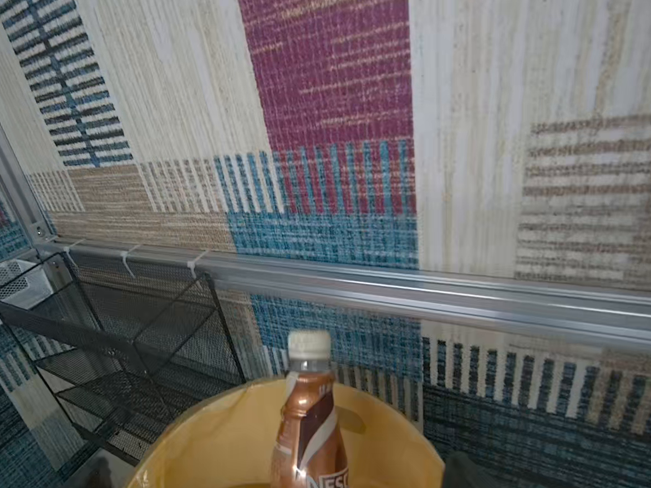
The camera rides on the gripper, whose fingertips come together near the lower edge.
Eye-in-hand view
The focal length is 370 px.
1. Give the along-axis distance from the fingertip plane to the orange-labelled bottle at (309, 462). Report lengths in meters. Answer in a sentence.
The remaining forward travel before the fingers are even with the orange-labelled bottle at (309, 462) is 0.099 m.
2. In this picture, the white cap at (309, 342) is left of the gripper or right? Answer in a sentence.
With respect to the fingers, the white cap at (309, 342) is located on the right.
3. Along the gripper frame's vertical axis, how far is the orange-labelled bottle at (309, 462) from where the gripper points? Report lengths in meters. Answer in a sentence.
The gripper's vertical error to the orange-labelled bottle at (309, 462), expressed in its own frame, is 0.120 m down.
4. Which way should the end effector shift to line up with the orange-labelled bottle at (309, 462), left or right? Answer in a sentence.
In the photo, the orange-labelled bottle at (309, 462) is found to the right of the gripper.
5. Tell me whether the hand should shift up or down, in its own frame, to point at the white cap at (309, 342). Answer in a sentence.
To aim directly at the white cap at (309, 342), the end effector must shift, in its own frame, down.
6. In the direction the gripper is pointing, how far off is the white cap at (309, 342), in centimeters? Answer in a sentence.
To be level with the white cap at (309, 342), the gripper must still advance 13.6 cm.
